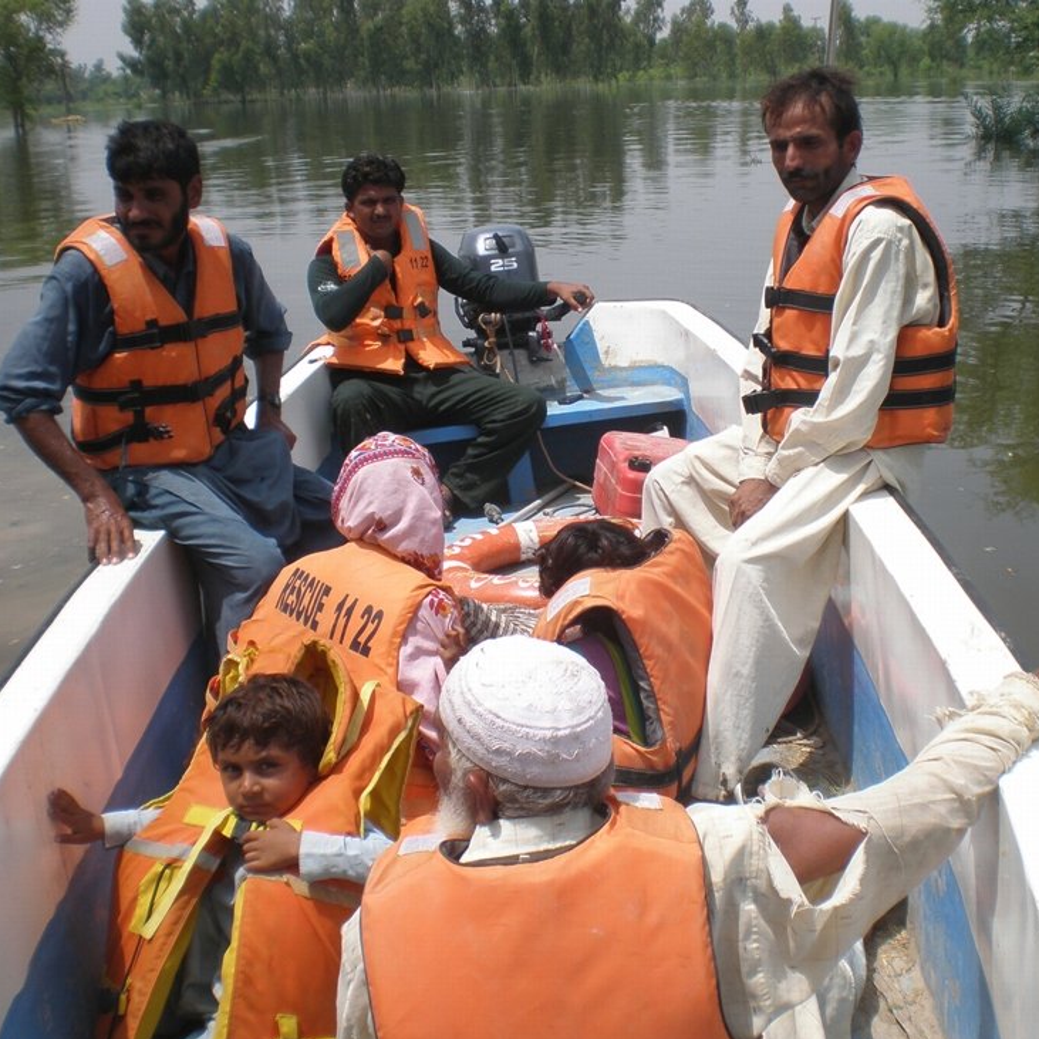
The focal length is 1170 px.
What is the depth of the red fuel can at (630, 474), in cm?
387.9
